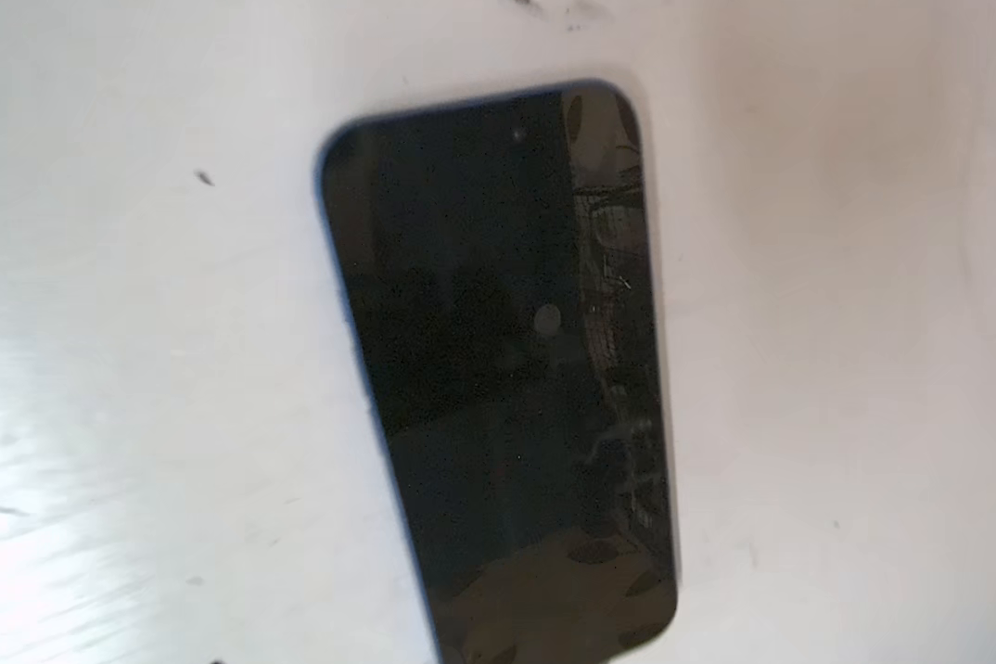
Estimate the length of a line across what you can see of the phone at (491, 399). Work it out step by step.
Real size: about 7.1 cm
Edges: (380, 426), (659, 359)
Size in pixels = sqrt((659 - 380)^2 + (426 - 359)^2) = 287 px
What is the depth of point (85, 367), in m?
0.12
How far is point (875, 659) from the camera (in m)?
0.23
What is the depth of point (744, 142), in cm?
15.8
